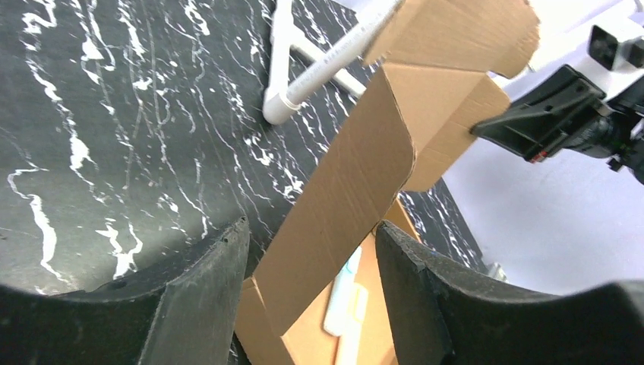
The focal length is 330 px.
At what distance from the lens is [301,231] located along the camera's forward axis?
20.8 centimetres

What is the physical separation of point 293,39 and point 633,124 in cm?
47.3

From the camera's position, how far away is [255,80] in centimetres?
45.3

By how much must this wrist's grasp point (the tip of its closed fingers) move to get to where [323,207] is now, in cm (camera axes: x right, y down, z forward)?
(0.7, -0.5, 4.6)

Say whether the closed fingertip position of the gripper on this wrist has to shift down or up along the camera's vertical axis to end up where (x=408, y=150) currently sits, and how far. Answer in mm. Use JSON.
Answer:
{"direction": "up", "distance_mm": 35}

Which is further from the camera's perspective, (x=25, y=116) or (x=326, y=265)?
(x=25, y=116)

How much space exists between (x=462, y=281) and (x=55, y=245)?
259 millimetres

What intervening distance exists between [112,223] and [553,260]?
0.83 metres

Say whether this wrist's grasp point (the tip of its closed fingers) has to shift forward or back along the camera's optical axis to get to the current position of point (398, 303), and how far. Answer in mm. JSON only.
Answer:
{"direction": "back", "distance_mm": 42}

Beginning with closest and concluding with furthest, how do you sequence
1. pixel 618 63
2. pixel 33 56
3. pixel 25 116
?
pixel 25 116 < pixel 33 56 < pixel 618 63

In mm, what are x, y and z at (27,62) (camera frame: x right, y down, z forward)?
(-231, -98, 259)

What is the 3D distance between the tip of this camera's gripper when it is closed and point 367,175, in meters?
0.04

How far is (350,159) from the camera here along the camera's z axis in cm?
18.1

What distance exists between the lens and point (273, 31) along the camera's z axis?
0.51 m

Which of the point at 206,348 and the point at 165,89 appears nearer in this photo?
the point at 206,348

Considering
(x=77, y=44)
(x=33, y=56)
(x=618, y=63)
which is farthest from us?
(x=618, y=63)

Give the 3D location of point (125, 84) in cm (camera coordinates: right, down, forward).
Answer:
(-18.2, -9.7, 31.1)

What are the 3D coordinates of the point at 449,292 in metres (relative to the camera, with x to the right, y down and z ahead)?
(0.028, 0.022, 0.069)

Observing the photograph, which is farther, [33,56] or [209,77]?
[209,77]

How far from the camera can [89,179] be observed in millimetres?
255

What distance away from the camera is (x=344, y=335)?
1.175 ft

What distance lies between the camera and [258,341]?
0.850 ft

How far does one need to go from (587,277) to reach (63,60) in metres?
0.94

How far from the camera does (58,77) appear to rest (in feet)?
0.89

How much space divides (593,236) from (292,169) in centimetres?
65.7

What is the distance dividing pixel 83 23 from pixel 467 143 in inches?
16.95

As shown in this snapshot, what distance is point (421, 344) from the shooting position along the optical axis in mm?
85
